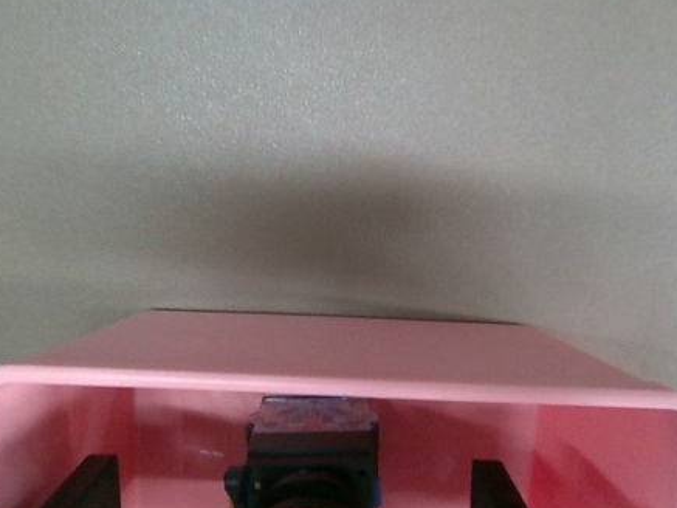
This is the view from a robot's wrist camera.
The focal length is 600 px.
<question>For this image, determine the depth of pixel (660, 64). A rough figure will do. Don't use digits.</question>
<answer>Eighteen centimetres.</answer>
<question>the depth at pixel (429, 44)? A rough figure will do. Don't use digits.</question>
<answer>Seventeen centimetres.</answer>
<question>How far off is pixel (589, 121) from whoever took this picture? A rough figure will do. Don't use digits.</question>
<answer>Eighteen centimetres.</answer>
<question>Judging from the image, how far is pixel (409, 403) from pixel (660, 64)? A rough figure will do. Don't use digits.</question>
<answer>Thirteen centimetres.</answer>
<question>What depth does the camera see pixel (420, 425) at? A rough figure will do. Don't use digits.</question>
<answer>Nineteen centimetres.</answer>
